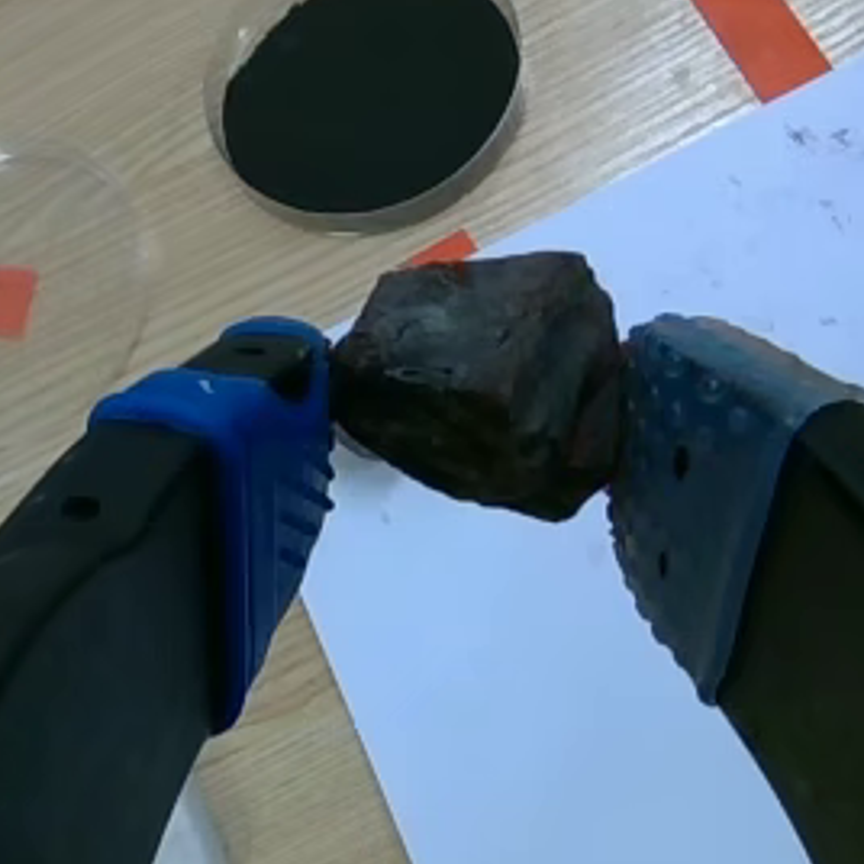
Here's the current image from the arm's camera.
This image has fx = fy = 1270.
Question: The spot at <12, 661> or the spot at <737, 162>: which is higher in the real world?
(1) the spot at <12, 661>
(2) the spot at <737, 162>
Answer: 1

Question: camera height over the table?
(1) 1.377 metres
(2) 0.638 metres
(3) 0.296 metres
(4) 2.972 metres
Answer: 3

